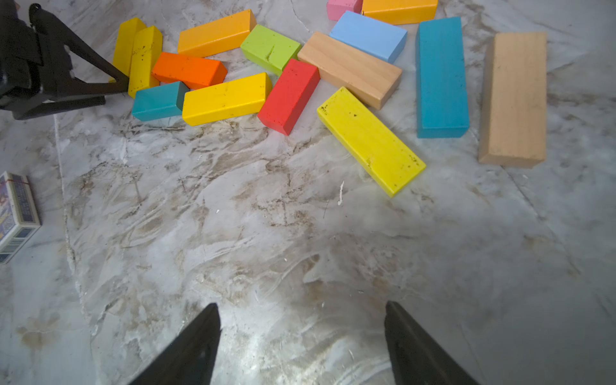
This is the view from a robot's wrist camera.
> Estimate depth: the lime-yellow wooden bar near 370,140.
0.160 meters
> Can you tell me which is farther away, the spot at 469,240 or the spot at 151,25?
the spot at 151,25
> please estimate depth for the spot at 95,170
0.249 meters
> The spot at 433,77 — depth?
0.159 meters
